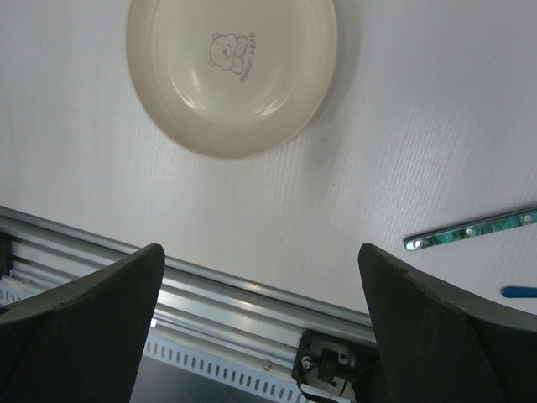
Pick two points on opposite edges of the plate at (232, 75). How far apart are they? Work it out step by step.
Physical span ~ 19.0 cm
Opposite edges: (132, 79), (330, 79)
Span in pixels = 330 - 132 = 198 px
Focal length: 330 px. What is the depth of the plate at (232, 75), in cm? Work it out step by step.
Distance = focal length * physical span / span in pixels = 330 * 19.0 / 198 = 31.7 cm
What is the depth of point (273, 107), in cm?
31.6
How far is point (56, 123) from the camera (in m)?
0.380
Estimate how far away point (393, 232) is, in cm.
32.5
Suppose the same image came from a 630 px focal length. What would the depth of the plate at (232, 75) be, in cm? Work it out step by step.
Distance = focal length * physical span / span in pixels = 630 * 19.0 / 198 = 60.5 cm
